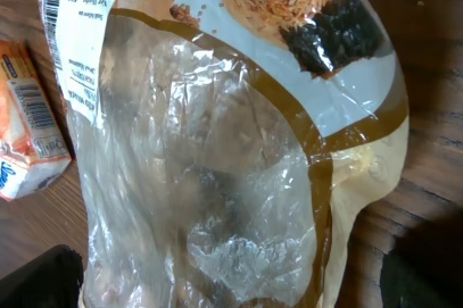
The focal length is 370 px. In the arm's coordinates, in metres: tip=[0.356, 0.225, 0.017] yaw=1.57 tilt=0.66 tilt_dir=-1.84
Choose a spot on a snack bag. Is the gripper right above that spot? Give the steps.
Snack bag: pixel (8, 111)
Where the gripper would land: (247, 259)
Gap right in the picture ~ -0.149 m
Gap up in the picture ~ 0.019 m
Picture right, in the arm's axes = (cos(yaw), sin(yaw)) = (cos(1.57), sin(1.57)) = (0.001, 1.000)
Picture up, in the arm's axes = (-sin(yaw), cos(yaw)) = (-1.000, 0.001)
Move = gap right * picture right + gap up * picture up = -0.149 * (0.001, 1.000) + 0.019 * (-1.000, 0.001) = (-0.019, -0.149) m
Goal = tip + move = (0.356, 0.225) + (-0.019, -0.149) = (0.337, 0.076) m
Distance to move = sqrt((-0.019)**2 + (-0.149)**2) = 0.150 m
Lined up (within 0.02 m)? 0.150 >= 0.02, so no
